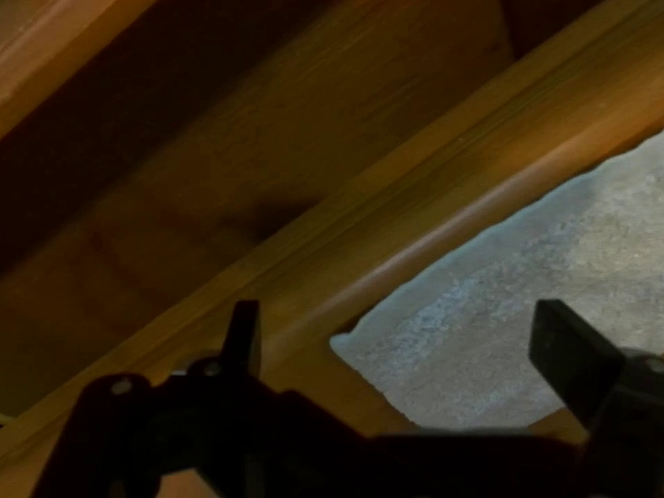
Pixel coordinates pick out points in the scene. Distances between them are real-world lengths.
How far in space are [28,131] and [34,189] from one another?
0.162 feet

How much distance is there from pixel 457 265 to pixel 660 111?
8.4cm

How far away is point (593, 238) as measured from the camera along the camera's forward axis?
0.197 metres

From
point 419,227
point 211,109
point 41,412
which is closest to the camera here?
point 419,227

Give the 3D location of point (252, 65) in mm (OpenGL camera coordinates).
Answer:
(-59, 136, -372)

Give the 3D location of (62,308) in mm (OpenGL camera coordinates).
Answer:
(-251, -55, -458)

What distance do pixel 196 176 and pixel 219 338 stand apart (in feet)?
0.779

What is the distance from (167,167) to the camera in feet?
1.329

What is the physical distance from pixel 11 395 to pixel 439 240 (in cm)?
35.1

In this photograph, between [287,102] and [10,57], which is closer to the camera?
[10,57]

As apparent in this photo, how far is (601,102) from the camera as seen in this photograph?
185 millimetres

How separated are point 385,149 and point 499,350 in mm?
275

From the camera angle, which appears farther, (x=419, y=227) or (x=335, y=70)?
(x=335, y=70)

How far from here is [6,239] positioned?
0.397 metres

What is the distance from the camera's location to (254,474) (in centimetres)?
9.6

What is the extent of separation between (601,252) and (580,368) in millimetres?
81

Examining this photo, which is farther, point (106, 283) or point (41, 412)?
point (106, 283)

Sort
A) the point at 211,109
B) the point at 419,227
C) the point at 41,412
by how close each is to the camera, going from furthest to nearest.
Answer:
the point at 211,109 → the point at 41,412 → the point at 419,227

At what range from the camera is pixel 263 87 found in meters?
0.386

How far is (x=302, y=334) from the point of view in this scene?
19.8 cm

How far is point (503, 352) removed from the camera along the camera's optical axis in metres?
0.230

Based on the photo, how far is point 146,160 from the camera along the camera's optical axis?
0.396m

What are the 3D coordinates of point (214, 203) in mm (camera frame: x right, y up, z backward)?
(-105, 40, -444)
